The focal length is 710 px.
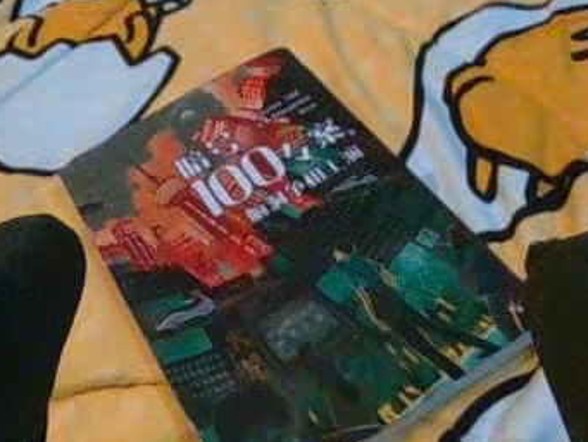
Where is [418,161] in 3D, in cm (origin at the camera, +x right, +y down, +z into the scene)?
(5.7, -2.7, 33.2)

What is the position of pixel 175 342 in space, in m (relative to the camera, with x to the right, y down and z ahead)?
(-0.049, 0.050, 0.289)

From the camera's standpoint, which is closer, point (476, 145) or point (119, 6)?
point (476, 145)

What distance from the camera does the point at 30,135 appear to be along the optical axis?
38.2 centimetres

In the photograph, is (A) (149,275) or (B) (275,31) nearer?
(A) (149,275)

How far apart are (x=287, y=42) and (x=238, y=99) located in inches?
2.64

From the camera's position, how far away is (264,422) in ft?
0.88

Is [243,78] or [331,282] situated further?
[243,78]

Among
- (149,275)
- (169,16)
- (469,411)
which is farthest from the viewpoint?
(169,16)

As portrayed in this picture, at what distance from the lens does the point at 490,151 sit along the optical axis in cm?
33.2

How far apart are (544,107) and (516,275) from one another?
103 mm

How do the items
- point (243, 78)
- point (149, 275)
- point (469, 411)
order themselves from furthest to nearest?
point (243, 78), point (149, 275), point (469, 411)

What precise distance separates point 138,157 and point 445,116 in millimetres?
153

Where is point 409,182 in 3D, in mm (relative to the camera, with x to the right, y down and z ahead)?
(51, -17, 319)

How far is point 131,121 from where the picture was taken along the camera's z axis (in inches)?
15.00

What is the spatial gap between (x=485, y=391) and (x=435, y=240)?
0.07m

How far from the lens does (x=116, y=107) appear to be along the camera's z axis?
1.279 feet

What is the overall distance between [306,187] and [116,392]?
0.400ft

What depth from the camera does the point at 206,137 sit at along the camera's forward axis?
1.147 ft

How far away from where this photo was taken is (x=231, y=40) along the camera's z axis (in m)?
0.42

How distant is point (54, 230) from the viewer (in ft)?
0.31

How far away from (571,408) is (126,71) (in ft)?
1.19

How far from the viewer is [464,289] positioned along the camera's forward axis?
0.934ft
